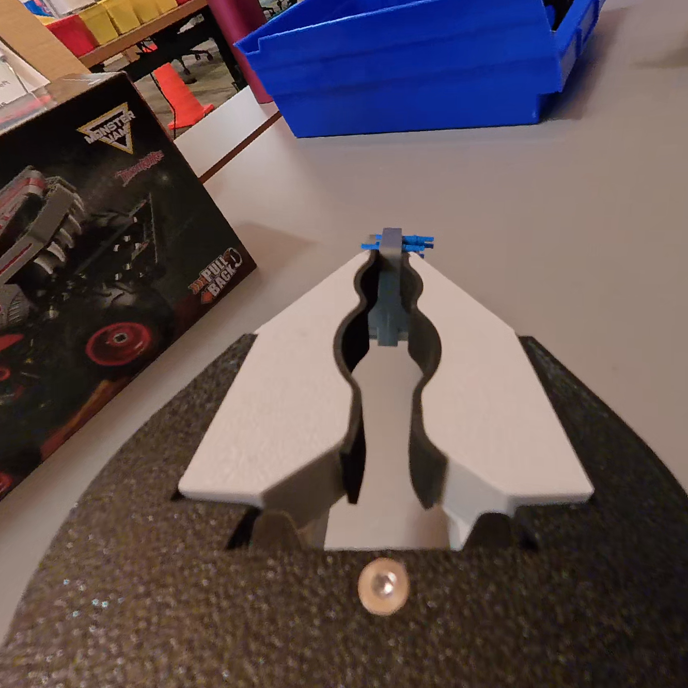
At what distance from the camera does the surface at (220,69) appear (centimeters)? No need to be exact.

413

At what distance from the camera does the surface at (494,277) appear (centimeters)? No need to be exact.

22

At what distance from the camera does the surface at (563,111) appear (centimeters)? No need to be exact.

30

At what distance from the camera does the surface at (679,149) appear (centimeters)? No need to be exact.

23

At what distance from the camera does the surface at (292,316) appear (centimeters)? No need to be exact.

10

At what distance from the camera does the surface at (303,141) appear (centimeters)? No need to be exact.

44

